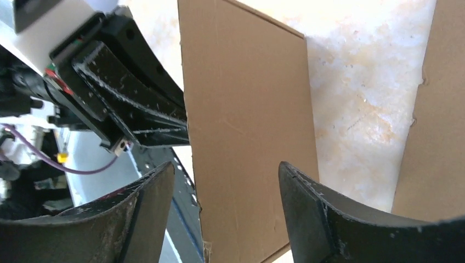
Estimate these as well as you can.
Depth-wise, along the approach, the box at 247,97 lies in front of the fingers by 2in.
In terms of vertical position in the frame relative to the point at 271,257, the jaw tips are further up.
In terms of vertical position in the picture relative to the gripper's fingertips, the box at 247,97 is further up.
